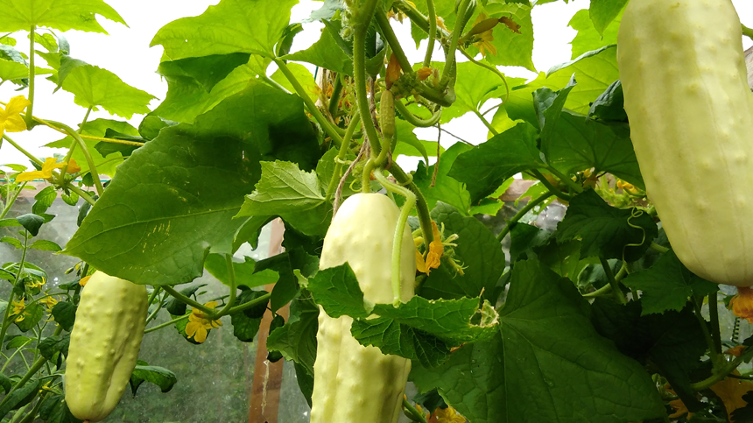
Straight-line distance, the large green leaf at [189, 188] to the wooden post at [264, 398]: 62 centimetres.
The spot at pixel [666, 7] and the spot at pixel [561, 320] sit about 19 centimetres from each other.
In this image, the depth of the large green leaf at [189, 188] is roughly 46 centimetres.
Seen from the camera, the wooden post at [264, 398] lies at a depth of 102 centimetres.
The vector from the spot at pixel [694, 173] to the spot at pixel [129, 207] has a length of 31 centimetres.
